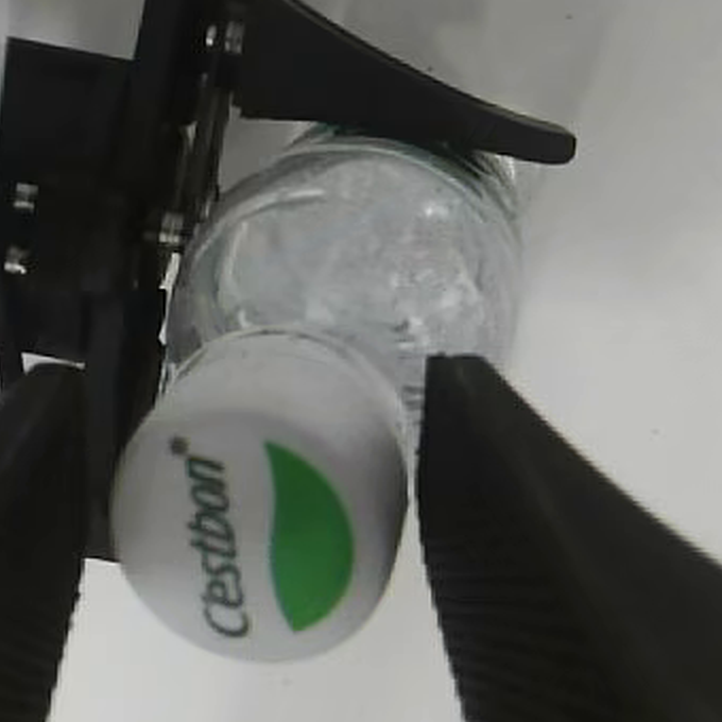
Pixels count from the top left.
tool tip to the cap seen at x=260, y=529 (cm): 1.6
